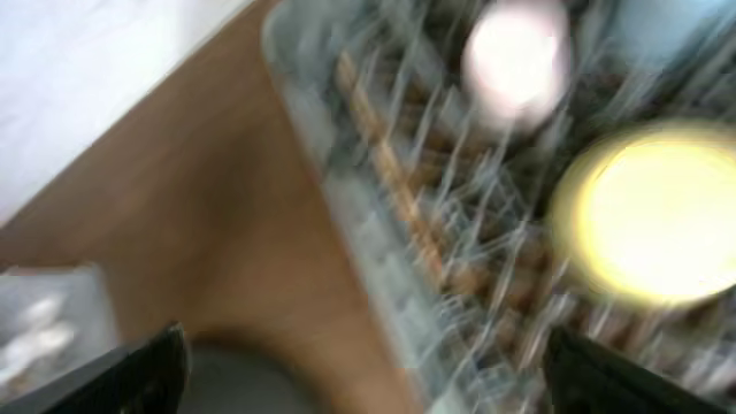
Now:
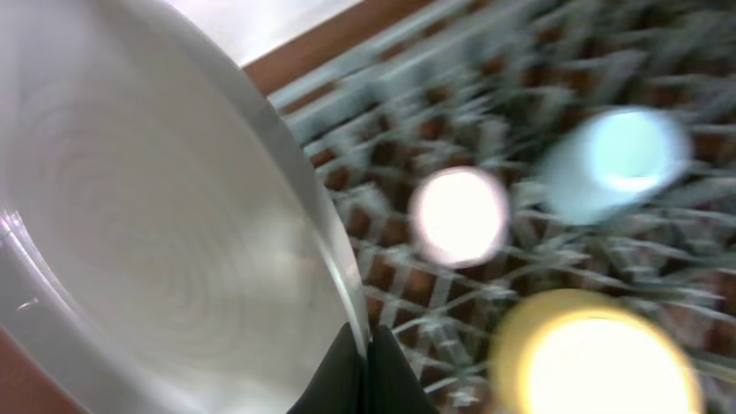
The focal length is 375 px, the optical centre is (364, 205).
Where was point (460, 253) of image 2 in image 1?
[517, 97]
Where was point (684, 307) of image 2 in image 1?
out of view
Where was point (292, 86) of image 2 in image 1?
out of view
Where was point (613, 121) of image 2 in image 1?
out of view
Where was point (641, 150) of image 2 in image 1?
out of view
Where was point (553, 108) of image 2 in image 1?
out of view
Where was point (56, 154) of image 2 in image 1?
out of view
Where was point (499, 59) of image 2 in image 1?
out of view
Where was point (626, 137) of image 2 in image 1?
out of view
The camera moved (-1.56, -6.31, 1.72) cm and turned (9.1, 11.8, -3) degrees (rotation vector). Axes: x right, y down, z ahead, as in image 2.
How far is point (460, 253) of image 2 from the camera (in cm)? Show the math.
Match in image 1: (517, 97)
Lens distortion: small
With the camera's turn undone = (517, 97) rotated by (-9.1, -11.8, 3) degrees = (433, 169)
Disparity in y = 169 − 253 = -84 px
Pixels from centre = 169 − 205 = -36 px
Depth = (focal length × move down − pixels from centre × move ahead) ÷ disparity = (375 × (-6.31) − (-36) × 1.72) ÷ (-84) = (-2366.25 − (-61.92)) ÷ (-84) = -2304.33 ÷ (-84) = 27.4 cm
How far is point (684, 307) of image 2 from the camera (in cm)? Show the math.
Match in image 1: out of view, so can't triangulate
Depth ≈ 29.1 cm
